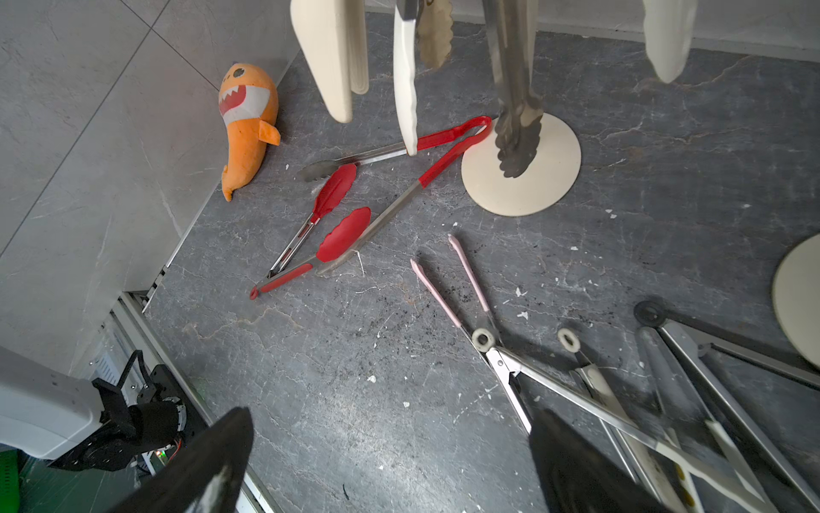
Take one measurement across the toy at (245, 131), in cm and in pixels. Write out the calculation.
True size ≈ 8.4 cm
Edge pixels: (227, 132), (277, 130)
Size in pixels = √((277 − 227)² + (132 − 130)²) = 50 px
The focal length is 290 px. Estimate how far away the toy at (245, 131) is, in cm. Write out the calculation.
Distance = focal length × true size / size in pixels = 290 × 8.4 / 50 = 48.7 cm
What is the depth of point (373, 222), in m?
0.40
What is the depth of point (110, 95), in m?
0.47
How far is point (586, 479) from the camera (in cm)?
6.8
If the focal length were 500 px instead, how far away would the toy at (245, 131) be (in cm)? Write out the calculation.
Distance = focal length × true size / size in pixels = 500 × 8.4 / 50 = 84.0 cm
